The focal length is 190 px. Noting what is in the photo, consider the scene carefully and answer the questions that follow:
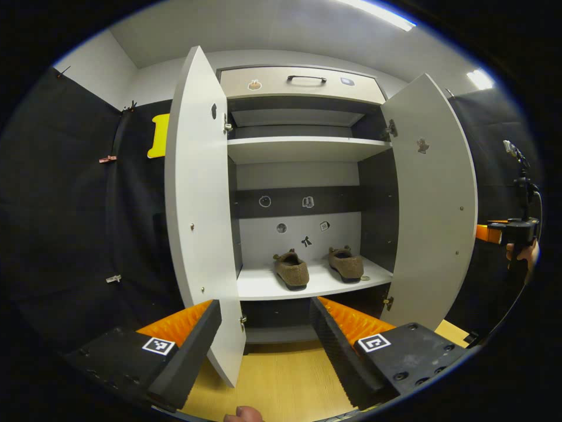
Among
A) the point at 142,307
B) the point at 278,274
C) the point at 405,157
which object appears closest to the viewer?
the point at 405,157

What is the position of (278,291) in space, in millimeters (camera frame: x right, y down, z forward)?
(-3, 247, 465)

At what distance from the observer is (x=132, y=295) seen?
0.675 m

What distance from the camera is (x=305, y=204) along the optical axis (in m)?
0.723

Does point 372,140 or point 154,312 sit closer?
point 372,140

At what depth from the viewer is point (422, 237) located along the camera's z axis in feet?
1.187

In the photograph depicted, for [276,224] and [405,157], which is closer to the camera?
[405,157]

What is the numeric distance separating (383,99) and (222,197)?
0.598 m

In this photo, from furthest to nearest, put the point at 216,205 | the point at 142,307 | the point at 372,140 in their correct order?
1. the point at 142,307
2. the point at 372,140
3. the point at 216,205

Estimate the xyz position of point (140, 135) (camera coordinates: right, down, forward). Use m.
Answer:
(-0.754, -0.482, 0.728)

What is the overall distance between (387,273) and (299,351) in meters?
0.436

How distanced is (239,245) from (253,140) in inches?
16.25

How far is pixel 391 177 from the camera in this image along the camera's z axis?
0.498 meters

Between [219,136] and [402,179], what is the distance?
485 millimetres

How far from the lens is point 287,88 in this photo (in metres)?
0.422

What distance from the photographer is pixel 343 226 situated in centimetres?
74.3

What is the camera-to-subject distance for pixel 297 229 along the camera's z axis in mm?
725

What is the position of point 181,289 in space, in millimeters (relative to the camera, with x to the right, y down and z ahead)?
(-120, 110, 188)

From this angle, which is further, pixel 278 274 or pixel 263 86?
pixel 278 274

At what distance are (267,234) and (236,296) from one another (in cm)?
32.8

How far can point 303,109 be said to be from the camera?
0.540 meters

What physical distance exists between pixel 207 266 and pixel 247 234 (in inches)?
17.52

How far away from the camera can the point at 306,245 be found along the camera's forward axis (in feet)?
2.399
